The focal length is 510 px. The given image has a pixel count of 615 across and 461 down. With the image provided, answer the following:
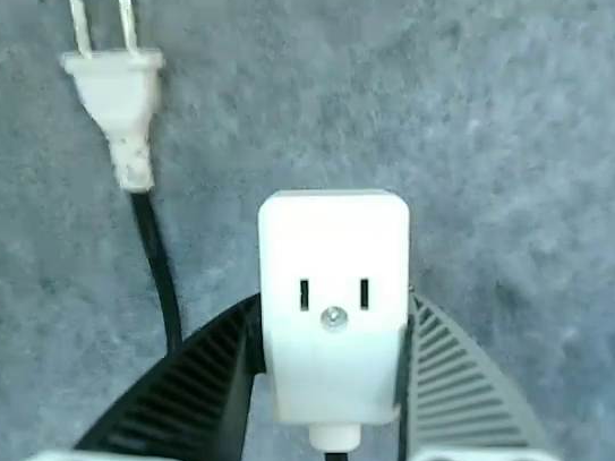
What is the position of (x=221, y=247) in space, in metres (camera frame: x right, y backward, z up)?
(-0.026, -0.156, -0.005)

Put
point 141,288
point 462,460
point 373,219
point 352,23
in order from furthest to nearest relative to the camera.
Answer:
1. point 141,288
2. point 352,23
3. point 373,219
4. point 462,460

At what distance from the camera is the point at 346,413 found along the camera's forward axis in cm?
11.8

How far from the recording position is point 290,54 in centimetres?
13.8

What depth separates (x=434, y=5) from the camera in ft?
0.430

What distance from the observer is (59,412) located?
18.0 cm

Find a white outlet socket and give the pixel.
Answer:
(332,265)

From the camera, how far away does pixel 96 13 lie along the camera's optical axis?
14.0 cm

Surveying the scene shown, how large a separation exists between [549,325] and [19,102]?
169 mm

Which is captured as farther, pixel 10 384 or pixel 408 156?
pixel 10 384

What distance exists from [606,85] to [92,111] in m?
0.134

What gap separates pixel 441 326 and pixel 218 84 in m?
0.087

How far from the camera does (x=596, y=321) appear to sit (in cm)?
15.2

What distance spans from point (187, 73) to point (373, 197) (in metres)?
0.067

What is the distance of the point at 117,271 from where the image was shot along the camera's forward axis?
0.161 metres

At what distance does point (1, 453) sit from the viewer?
0.188 meters

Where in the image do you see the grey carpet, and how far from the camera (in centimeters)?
(536,104), 13.6 centimeters

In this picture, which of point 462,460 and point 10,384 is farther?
point 10,384

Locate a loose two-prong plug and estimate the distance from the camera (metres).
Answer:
(114,82), 0.135 metres

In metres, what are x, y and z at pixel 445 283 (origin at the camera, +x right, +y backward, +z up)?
(0.041, -0.152, -0.016)
